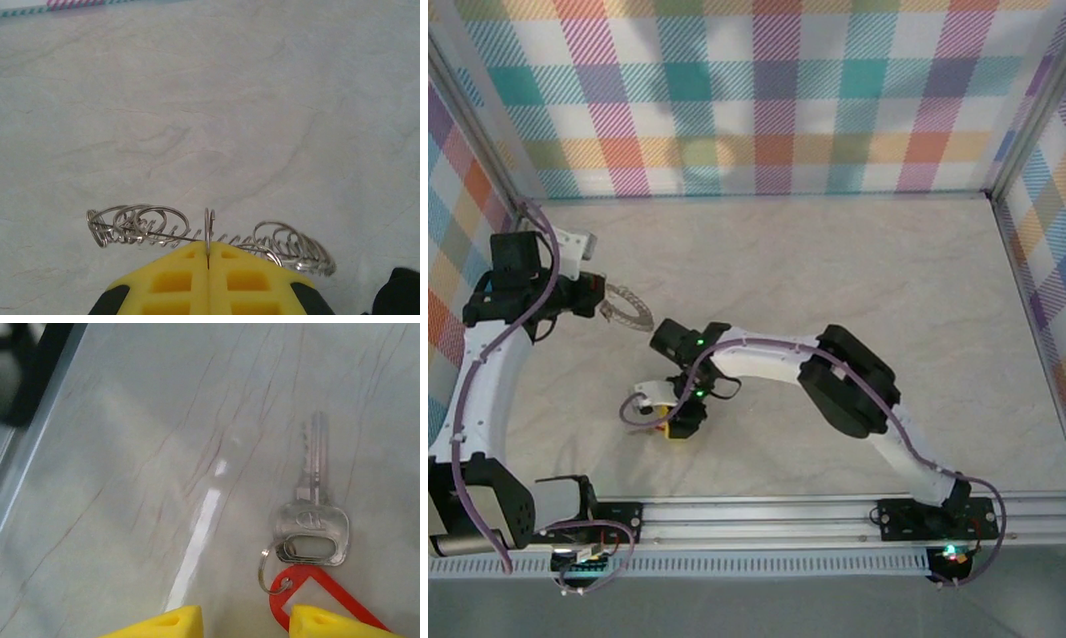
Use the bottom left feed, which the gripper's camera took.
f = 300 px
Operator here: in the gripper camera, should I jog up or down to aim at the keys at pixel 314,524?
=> Head up to aim at the keys at pixel 314,524.
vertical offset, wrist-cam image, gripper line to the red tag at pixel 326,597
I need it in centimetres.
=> Looks like 0.5 cm up.
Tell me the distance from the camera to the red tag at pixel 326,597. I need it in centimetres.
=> Looks like 9.4 cm.
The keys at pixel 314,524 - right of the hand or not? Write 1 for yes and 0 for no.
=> 1
